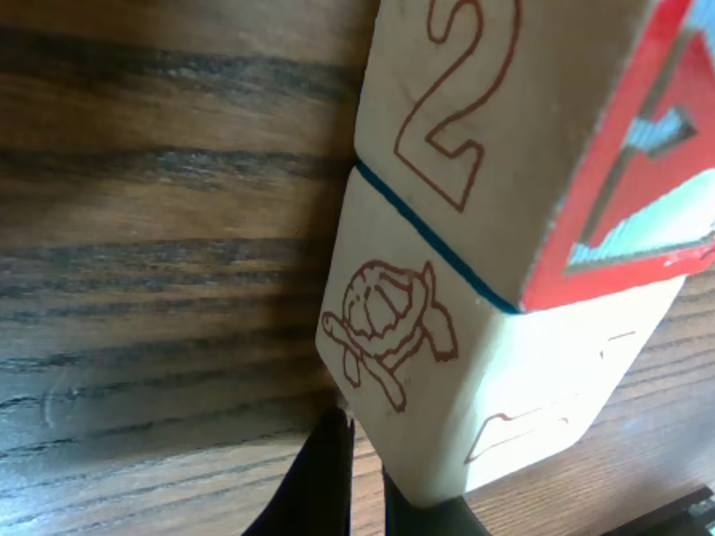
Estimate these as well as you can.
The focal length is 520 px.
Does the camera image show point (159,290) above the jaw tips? yes
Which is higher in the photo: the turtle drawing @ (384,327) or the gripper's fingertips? the turtle drawing @ (384,327)
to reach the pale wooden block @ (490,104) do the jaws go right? yes
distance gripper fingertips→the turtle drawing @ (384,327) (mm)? approximately 41mm
